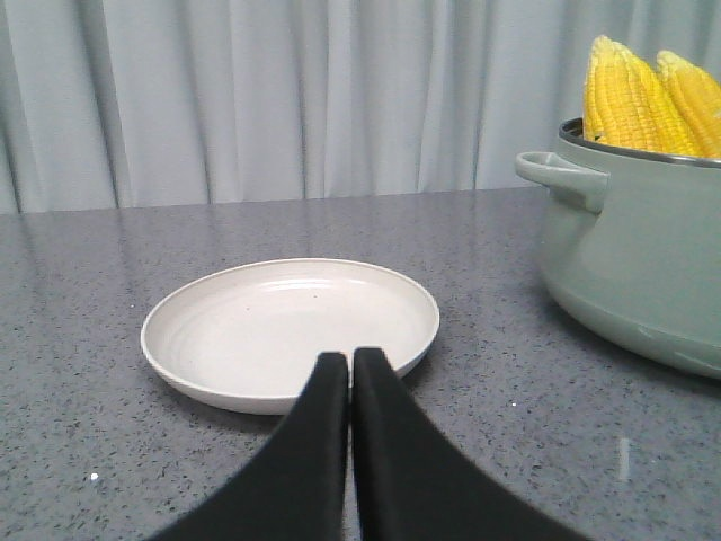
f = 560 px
Tell me, which is farther from the gripper's fingertips: the corn at (694, 90) or the pot at (629, 258)?
corn
Up or down: where is the white plate at (239, 337) in the image relative to the corn at (694, 90)?
down
Which lateral direction should the end effector move to line up with the white plate at (239, 337)?
left
